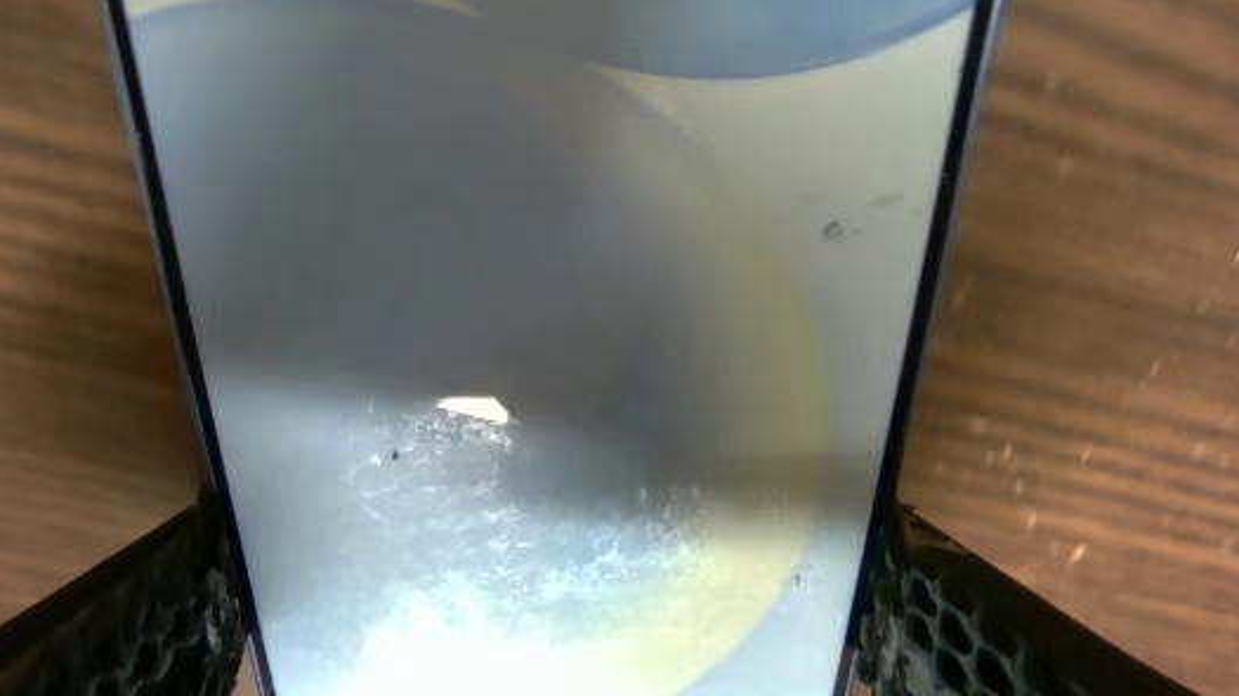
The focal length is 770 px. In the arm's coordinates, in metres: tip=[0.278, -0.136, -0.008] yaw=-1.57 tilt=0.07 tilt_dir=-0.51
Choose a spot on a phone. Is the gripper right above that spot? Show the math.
Phone: pixel (551, 86)
Where the gripper would land: (558, 543)
Error right in the picture ≈ -0.002 m
Error up in the picture ≈ 0.057 m
Picture right, in the arm's axes = (cos(yaw), sin(yaw)) = (cos(-1.57), sin(-1.57)) = (0.001, -1.000)
Picture up, in the arm's axes = (-sin(yaw), cos(yaw)) = (1.000, 0.001)
Move = error right · picture right + error up · picture up = -0.002 · (0.001, -1.000) + 0.057 · (1.000, 0.001) = (0.057, 0.002) m
Goal = tip + move = (0.278, -0.136) + (0.057, 0.002) = (0.335, -0.134) m
Length of the move = √(0.057² + 0.002²) = 0.057 m
Lined up (within 0.02 m)? 0.057 ≥ 0.02, so no
